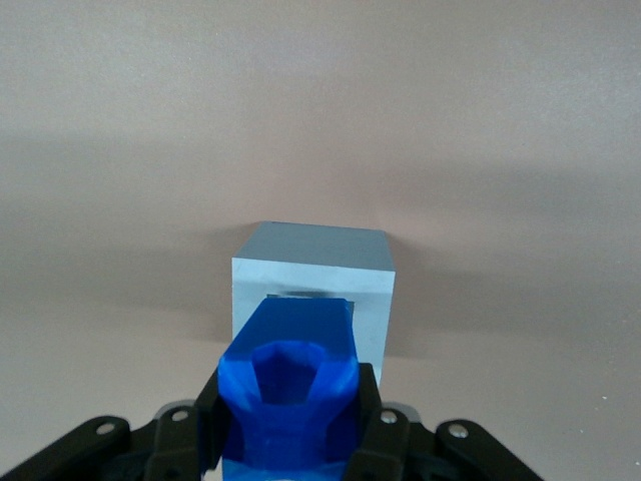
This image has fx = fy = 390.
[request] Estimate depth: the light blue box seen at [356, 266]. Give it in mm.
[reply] 212 mm
